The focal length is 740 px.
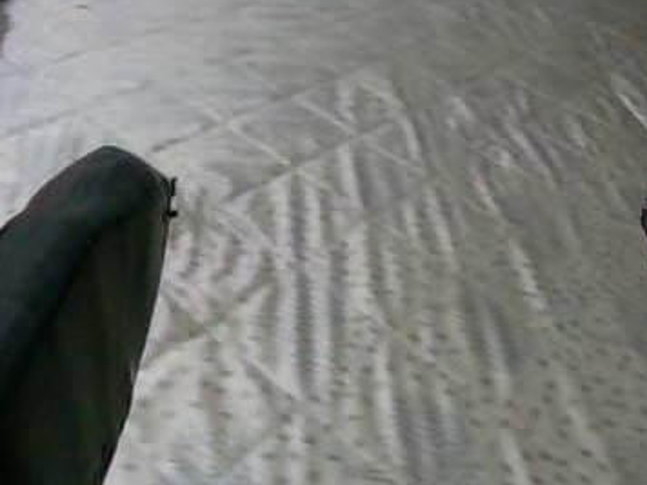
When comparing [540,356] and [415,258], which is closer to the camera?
[540,356]

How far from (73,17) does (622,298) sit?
670 millimetres

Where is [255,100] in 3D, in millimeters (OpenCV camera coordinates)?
(-72, -152, 778)

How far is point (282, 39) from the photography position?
88.8 centimetres

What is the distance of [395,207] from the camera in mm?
687

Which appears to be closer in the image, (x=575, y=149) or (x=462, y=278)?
(x=462, y=278)

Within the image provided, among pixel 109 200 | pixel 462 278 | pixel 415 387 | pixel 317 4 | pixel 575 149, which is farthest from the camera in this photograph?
pixel 317 4

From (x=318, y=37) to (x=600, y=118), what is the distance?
0.363 metres

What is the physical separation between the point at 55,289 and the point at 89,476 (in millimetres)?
25

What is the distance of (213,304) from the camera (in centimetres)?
56.8

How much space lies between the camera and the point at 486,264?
0.650 meters

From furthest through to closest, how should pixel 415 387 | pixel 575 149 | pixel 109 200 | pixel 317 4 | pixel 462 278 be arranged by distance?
pixel 317 4, pixel 575 149, pixel 462 278, pixel 415 387, pixel 109 200

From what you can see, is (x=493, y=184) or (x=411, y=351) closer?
(x=411, y=351)

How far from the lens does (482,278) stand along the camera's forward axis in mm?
635

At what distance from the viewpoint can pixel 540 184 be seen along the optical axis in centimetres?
75.1

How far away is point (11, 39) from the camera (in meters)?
0.794

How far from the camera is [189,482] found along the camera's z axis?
0.464m

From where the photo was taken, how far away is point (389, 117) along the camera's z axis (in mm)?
797

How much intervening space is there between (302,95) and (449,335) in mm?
343

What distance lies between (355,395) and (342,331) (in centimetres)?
5.6

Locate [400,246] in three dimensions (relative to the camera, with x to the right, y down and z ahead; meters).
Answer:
(0.069, 0.003, 0.648)

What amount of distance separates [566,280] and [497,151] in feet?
0.619

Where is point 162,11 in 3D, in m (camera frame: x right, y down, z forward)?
(-0.198, -0.285, 0.888)
